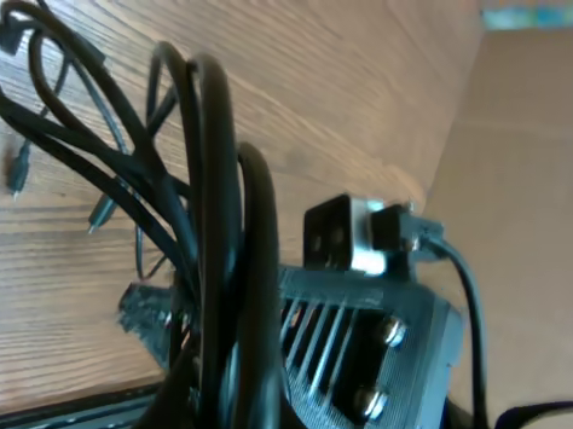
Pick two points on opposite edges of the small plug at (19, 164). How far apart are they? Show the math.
Real span ~ 4.0 cm
Edges: (12, 194), (24, 145)
Span in the image = sqrt((24 - 12)**2 + (194 - 145)**2) = 50 px
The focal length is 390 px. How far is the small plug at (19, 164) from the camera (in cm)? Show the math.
Depth = focal length * real span / span in the image = 390 * 4.0 / 50 = 31.2 cm
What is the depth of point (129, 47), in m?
0.34
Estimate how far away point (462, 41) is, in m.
0.80
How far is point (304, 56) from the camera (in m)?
0.49
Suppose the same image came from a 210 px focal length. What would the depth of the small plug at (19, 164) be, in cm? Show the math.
Depth = focal length * real span / span in the image = 210 * 4.0 / 50 = 16.8 cm
